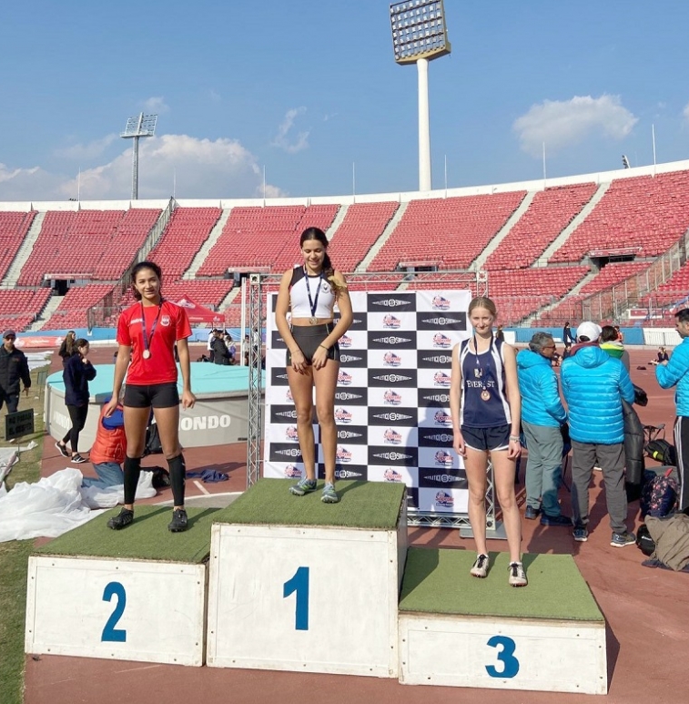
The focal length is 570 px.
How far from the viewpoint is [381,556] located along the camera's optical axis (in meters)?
3.10

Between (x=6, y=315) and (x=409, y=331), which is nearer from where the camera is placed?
(x=409, y=331)

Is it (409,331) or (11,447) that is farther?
(11,447)

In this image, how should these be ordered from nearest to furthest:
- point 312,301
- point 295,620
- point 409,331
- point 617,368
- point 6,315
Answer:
point 295,620 < point 312,301 < point 617,368 < point 409,331 < point 6,315

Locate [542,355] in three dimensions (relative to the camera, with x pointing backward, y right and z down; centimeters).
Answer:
(-549, 192, 4)

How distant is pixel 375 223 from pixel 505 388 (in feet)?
137

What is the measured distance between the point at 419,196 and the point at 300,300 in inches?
1721

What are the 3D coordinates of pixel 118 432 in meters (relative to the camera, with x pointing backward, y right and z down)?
(-6.03, -2.39, 0.85)

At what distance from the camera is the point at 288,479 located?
436 cm

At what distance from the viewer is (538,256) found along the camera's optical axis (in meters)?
36.3

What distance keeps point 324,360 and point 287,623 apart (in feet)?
5.24

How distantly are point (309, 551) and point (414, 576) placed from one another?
2.42ft

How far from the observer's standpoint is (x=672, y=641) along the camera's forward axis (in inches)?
133

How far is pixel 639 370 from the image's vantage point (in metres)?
17.9

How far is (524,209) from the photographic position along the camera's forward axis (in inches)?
1612

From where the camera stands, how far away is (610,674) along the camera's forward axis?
10.0 feet

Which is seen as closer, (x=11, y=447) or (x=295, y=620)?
(x=295, y=620)

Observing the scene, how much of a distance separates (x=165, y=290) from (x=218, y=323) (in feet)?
21.8

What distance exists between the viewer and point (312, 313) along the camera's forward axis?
12.6 feet

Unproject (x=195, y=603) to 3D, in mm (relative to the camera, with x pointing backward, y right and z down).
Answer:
(-3221, -848, 1427)

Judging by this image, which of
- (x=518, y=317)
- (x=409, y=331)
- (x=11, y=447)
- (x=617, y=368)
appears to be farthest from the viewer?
(x=518, y=317)

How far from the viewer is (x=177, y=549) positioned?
339 centimetres

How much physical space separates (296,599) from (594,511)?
4041 millimetres
